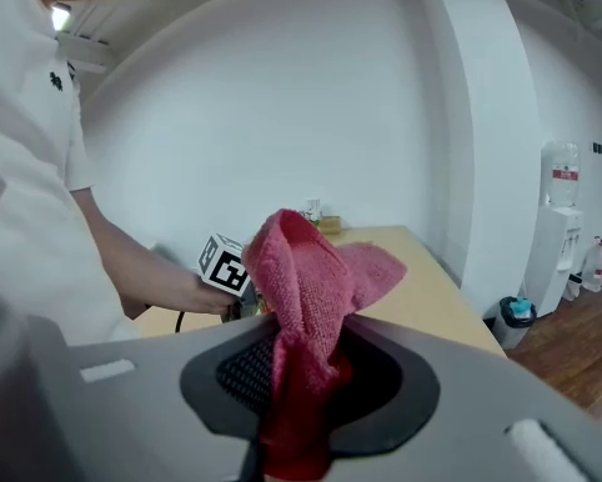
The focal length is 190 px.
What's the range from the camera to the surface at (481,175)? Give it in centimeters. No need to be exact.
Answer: 68
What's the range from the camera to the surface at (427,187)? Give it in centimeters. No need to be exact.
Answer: 99
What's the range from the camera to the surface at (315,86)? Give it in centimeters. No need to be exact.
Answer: 92
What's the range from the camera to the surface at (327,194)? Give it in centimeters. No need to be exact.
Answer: 115
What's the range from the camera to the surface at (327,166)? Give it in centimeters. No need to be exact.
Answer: 109
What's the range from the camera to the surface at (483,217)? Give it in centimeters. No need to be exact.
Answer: 75
